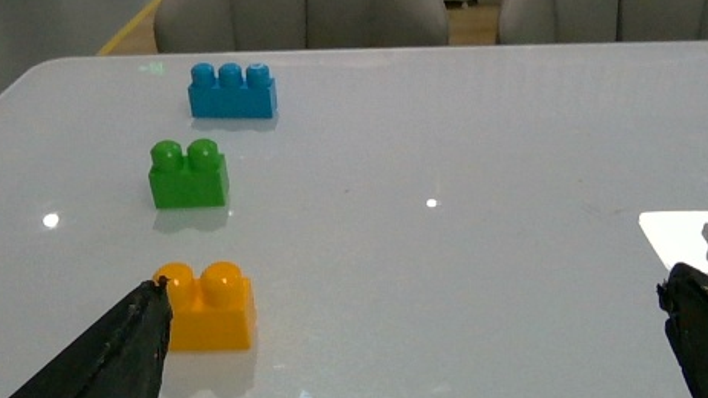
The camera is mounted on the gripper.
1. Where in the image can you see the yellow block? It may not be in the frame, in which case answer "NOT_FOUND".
(205, 306)
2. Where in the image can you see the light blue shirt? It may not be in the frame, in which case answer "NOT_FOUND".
NOT_FOUND
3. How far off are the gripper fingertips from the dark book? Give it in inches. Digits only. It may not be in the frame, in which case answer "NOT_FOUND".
NOT_FOUND
